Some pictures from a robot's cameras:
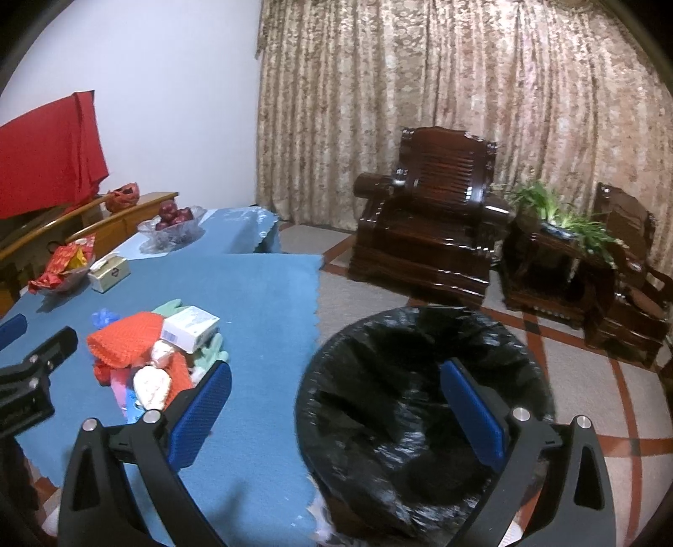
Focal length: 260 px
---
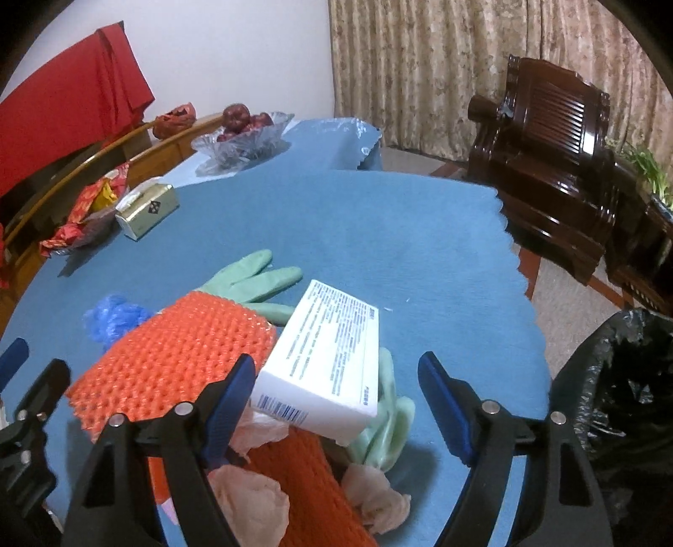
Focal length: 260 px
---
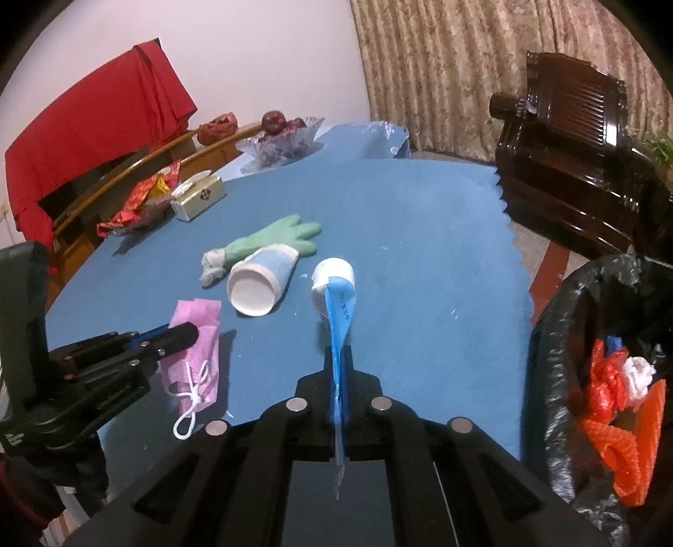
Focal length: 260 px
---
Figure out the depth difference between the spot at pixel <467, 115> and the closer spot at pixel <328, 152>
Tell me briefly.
87.8 centimetres.
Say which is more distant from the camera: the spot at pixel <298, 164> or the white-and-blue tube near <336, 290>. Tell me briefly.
I think the spot at pixel <298, 164>.
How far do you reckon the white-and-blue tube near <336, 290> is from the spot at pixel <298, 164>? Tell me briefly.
Roughly 52.6 centimetres in a straight line.
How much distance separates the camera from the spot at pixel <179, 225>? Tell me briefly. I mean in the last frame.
I'd say 50.3 centimetres.
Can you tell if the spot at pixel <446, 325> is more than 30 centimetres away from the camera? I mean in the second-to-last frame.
No
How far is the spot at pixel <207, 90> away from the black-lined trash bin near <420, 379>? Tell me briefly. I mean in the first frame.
Approximately 251.5 centimetres.
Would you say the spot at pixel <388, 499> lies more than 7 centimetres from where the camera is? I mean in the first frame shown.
Yes
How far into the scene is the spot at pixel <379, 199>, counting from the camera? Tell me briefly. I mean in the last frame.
Approximately 35.9 centimetres.
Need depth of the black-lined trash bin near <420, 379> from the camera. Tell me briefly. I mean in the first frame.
43.0 centimetres, roughly.
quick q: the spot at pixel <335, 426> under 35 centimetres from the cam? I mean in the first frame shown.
Yes
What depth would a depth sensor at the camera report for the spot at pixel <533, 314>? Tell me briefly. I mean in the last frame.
It's roughly 17.8 centimetres from the lens.
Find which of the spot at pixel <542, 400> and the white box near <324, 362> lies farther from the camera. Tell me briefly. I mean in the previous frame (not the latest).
The spot at pixel <542, 400>, it's more distant.
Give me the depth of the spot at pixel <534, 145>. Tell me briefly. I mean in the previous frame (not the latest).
Estimated at 100.5 centimetres.
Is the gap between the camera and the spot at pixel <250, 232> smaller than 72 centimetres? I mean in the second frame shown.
Yes
